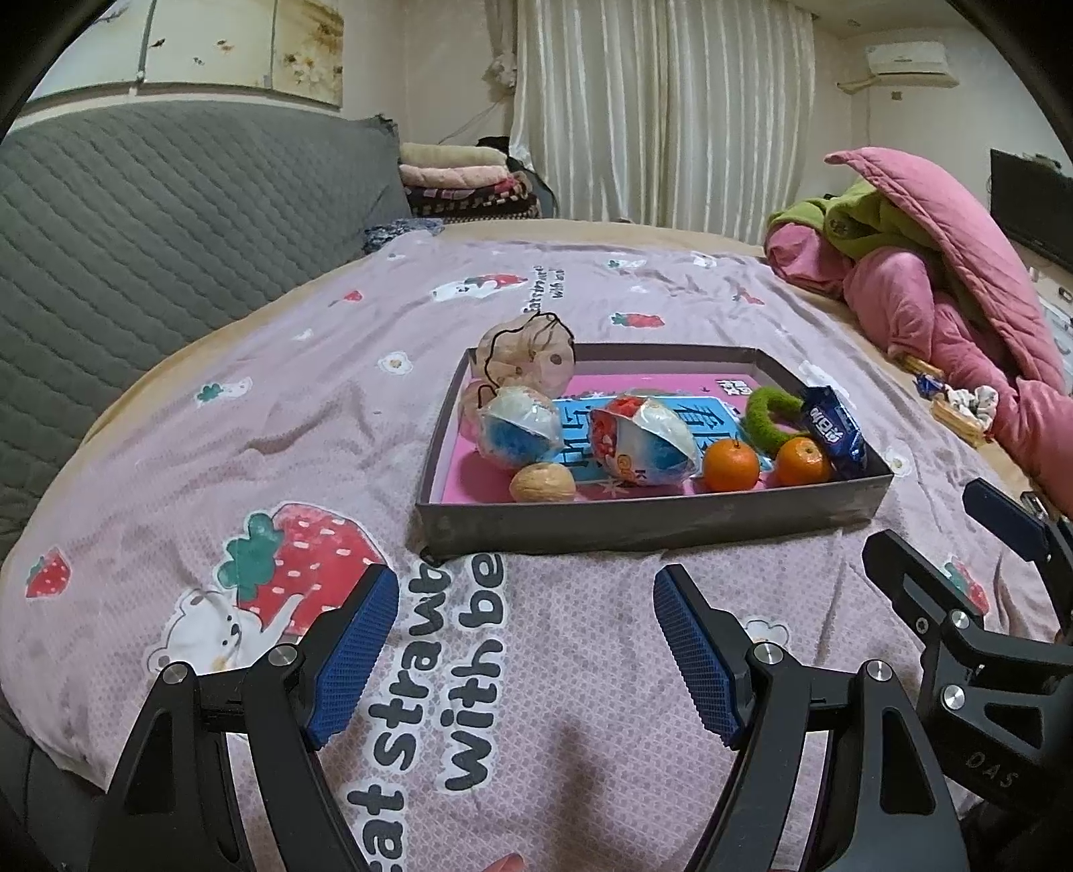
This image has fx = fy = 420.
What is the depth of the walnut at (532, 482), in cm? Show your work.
Physical size ≈ 3.5 cm
Endpoints: (510, 483), (574, 482)
Size in the image = √((574 − 510)² + (483 − 482)²) = 64 px
Distance = focal length × physical size ÷ size in the image = 420 × 3.5 ÷ 64 = 23.0 cm
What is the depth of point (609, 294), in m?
0.61
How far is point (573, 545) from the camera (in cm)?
21.1
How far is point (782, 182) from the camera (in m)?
2.09
